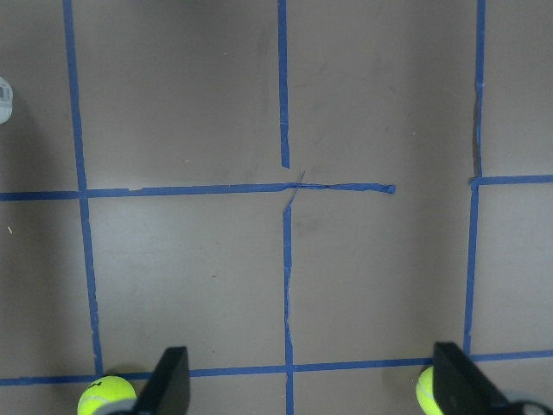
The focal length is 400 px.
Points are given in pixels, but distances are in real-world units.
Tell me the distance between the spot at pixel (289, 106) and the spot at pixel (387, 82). The estimated distance from the spot at pixel (387, 82) to the spot at pixel (289, 106) is 4.7 inches.
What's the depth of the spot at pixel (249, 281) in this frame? Looking through the camera, the spot at pixel (249, 281) is about 19.8 inches away.
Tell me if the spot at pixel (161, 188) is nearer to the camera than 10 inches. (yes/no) no
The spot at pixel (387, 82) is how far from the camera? The spot at pixel (387, 82) appears at a camera distance of 18.8 inches.
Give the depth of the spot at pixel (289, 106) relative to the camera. The estimated depth of the spot at pixel (289, 106) from the camera is 18.7 inches.
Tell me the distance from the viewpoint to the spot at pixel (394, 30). Measured from the camera, the spot at pixel (394, 30) is 18.4 inches away.
